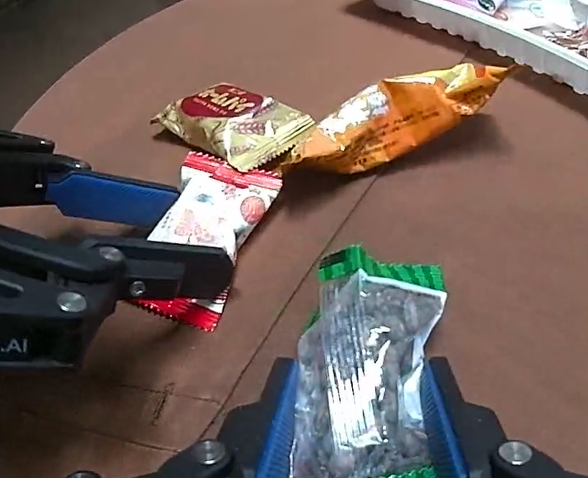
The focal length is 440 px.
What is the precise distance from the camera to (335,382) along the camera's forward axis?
10.6cm

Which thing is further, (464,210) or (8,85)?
(8,85)

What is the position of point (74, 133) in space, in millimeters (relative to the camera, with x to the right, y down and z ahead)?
(-146, -69, 256)

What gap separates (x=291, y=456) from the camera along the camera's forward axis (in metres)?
0.095

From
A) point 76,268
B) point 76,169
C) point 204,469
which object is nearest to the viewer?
point 204,469

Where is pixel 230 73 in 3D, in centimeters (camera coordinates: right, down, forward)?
(-4.3, -10.5, 26.5)

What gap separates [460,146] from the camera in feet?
0.592

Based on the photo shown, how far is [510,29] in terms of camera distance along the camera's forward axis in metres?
0.201

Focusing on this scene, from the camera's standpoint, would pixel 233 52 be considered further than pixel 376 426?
Yes

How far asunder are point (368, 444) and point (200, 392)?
0.189 feet

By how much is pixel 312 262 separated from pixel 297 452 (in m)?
0.071

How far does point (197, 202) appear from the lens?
0.539ft

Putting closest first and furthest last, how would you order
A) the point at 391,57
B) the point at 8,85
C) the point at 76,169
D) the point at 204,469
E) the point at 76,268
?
1. the point at 204,469
2. the point at 76,268
3. the point at 76,169
4. the point at 391,57
5. the point at 8,85

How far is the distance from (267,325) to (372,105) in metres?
0.096

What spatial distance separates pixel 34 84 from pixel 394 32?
6.347 ft

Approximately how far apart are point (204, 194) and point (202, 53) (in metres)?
0.178

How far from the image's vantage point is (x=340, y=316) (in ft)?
0.386

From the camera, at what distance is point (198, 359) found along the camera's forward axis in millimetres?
136

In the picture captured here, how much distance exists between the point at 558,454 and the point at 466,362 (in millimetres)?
39

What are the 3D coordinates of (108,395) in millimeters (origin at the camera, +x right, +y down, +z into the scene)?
(-64, 51, 132)

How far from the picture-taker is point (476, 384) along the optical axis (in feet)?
0.368

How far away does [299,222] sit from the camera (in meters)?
0.167

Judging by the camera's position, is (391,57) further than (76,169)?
Yes
